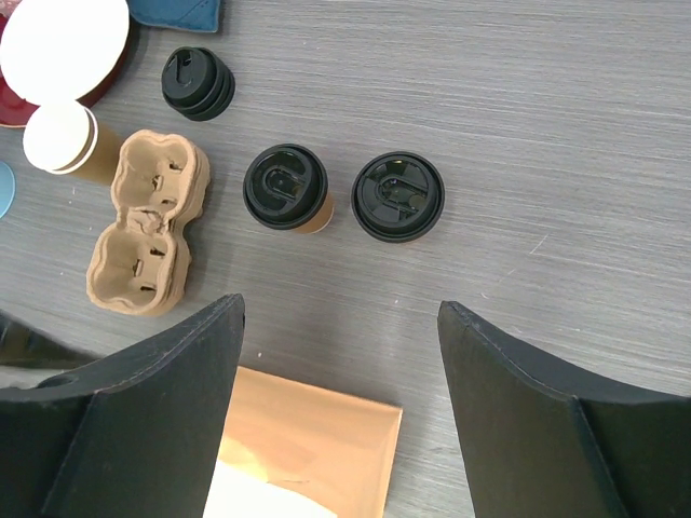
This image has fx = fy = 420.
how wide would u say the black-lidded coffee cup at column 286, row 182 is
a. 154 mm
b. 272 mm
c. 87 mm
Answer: c. 87 mm
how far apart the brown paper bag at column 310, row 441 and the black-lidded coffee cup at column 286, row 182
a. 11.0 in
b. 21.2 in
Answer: a. 11.0 in
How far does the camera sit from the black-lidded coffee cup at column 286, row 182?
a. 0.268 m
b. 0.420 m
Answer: b. 0.420 m
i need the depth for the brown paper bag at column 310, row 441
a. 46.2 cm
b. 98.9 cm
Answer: a. 46.2 cm
